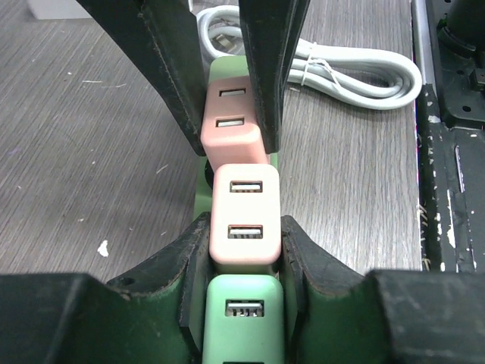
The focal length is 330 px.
Q1. Suppose a cable pulls the green power strip at (229, 67) and the green cube adapter at (245, 309) toward the lens at the same speed. Does the green power strip at (229, 67) arrive first?
A1. no

Q2. With view-space z negative in front of the camera, would the green power strip at (229, 67) or the green cube adapter at (245, 309) have a z of smaller magnitude? Answer the green cube adapter at (245, 309) or the green power strip at (229, 67).
A2. the green cube adapter

Q3. Cropping away the lower part of the picture bit by bit, which of the green cube adapter at (245, 309) or the green power strip at (229, 67) is the last to remain?
A3. the green power strip

